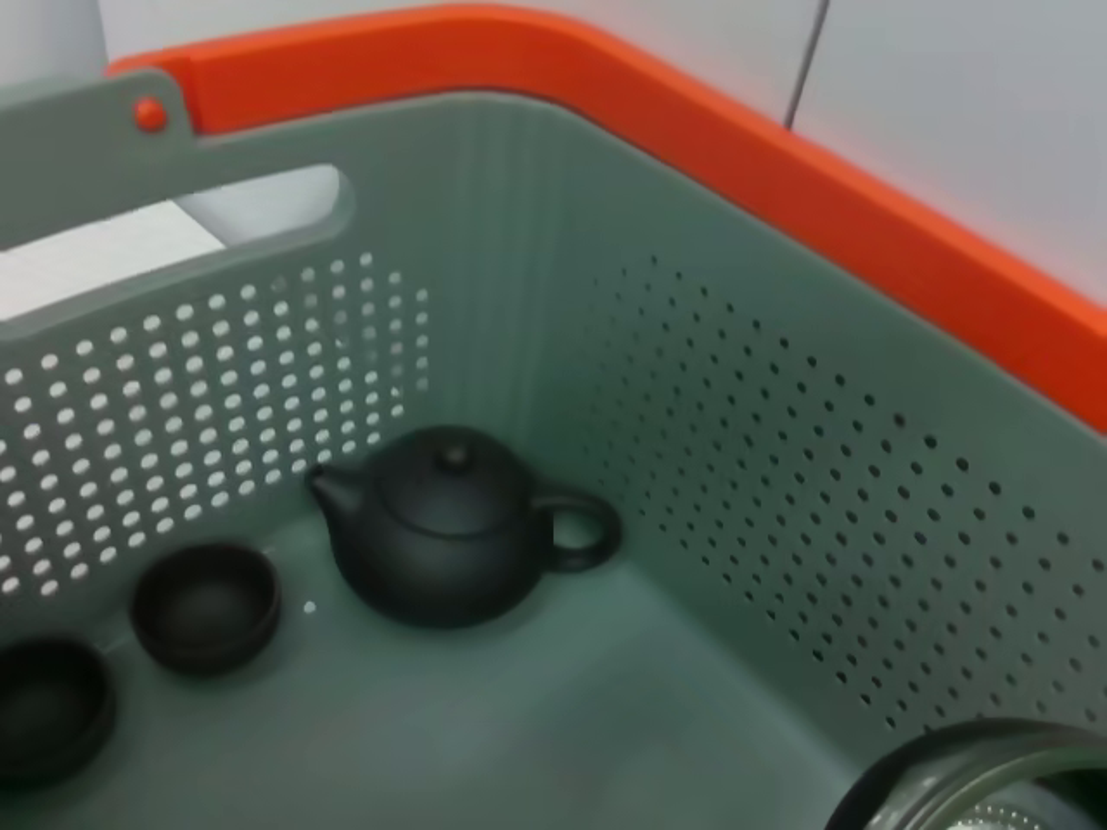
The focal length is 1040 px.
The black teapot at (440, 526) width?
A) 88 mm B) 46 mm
A

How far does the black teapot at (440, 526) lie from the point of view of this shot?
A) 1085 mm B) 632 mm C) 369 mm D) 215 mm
C

